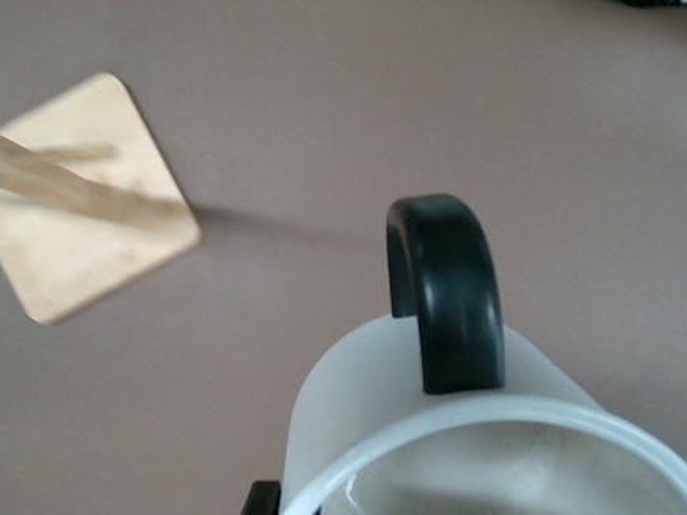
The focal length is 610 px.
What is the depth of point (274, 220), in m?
0.518
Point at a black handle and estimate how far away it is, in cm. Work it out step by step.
Pixel: (446, 291)
Opposite edges: (432, 194), (456, 391)
Size in the image = √((456 − 432)² + (391 − 194)²) = 198 px
Real size ≈ 4.0 cm
Distance from the camera = focal length × real size / size in the image = 610 × 4.0 / 198 = 12.3 cm
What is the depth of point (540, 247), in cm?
51.7
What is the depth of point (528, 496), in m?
0.185
